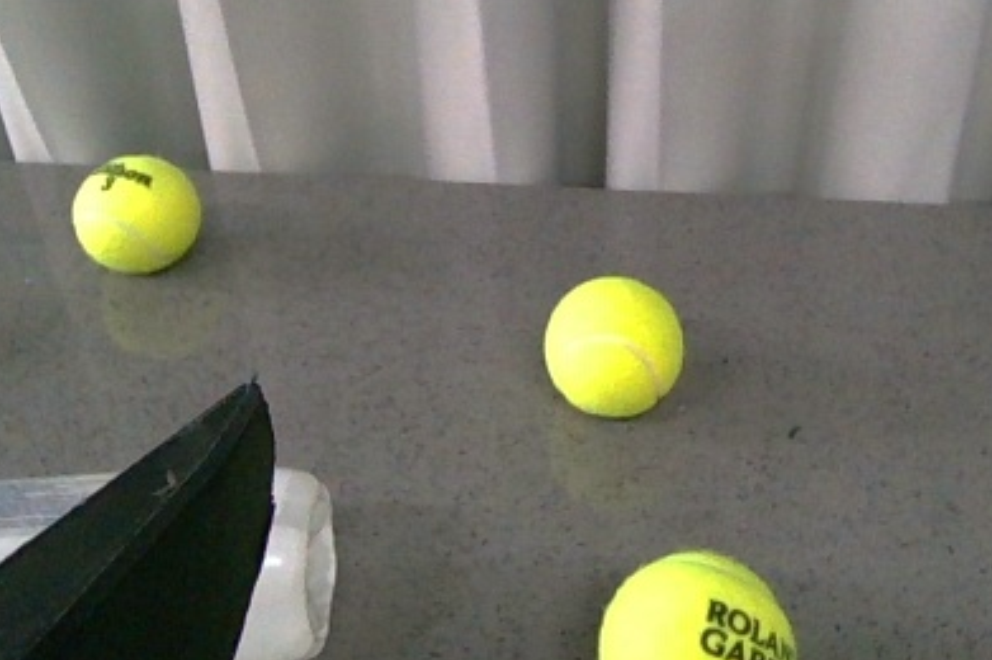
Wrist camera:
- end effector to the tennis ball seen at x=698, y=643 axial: 132 millimetres
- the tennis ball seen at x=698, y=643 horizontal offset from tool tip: 25 millimetres to the right
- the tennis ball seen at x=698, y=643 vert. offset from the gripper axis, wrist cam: 218 millimetres down
